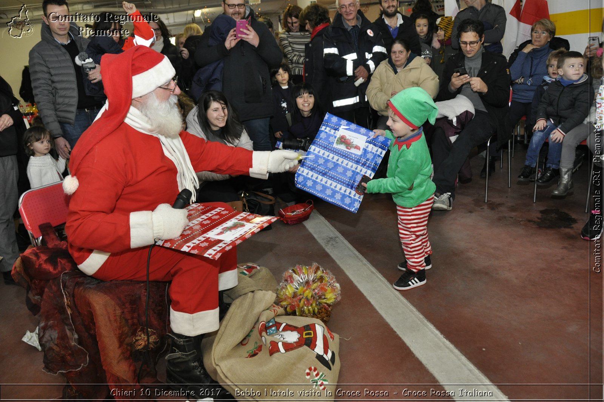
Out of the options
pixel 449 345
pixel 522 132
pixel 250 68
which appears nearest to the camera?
pixel 449 345

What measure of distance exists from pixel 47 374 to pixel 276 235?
224 centimetres

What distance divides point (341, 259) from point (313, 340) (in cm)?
141

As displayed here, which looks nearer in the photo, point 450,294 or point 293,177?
point 450,294

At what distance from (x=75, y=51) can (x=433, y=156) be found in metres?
3.73

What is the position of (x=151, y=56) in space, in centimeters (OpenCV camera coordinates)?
(-80, -77, 243)

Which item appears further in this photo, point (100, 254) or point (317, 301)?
point (317, 301)

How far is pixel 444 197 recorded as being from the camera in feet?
14.8

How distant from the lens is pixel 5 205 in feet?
13.3

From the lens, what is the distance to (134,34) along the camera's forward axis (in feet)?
13.1

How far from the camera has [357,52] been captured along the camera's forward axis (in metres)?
5.14

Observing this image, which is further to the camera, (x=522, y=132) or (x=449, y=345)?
(x=522, y=132)

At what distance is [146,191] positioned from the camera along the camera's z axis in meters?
2.42

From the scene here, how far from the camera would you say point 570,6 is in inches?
222

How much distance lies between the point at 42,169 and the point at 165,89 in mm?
2464

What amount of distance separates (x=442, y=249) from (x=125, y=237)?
8.47 feet

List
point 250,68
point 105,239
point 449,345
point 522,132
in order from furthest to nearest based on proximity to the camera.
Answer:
1. point 522,132
2. point 250,68
3. point 449,345
4. point 105,239

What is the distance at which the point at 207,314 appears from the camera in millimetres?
2400

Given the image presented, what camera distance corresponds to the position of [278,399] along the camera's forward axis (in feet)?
7.27

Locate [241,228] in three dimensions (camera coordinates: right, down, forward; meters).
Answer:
(-0.31, 0.14, 2.33)

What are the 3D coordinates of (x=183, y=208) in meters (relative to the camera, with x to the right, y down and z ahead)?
(-0.62, 0.04, 2.39)

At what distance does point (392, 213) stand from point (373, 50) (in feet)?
6.16

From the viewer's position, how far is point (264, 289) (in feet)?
10.2
